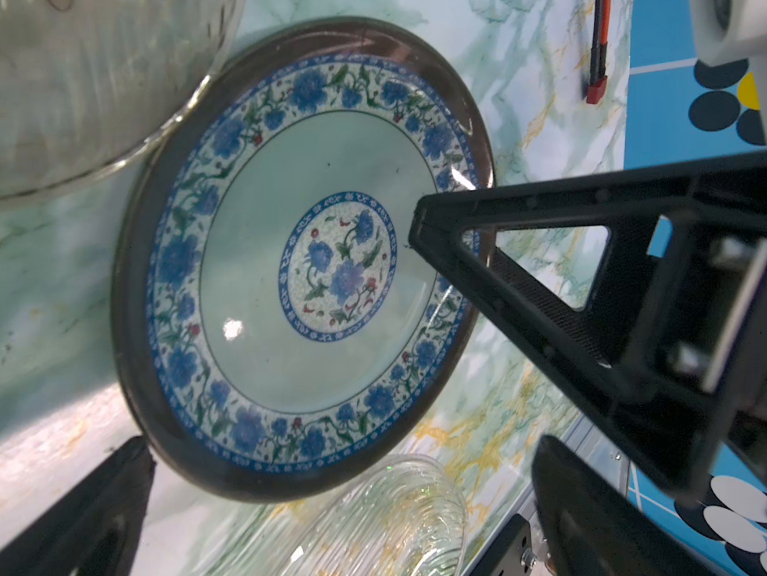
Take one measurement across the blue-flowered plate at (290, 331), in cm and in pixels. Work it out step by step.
True span ≈ 14.5 cm
Edge pixels: (266, 500), (331, 20)
Span in the image = √((331 − 266)² + (500 − 20)²) = 484 px
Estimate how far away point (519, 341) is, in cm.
9.6
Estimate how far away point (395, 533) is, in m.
0.21
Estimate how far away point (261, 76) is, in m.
0.11
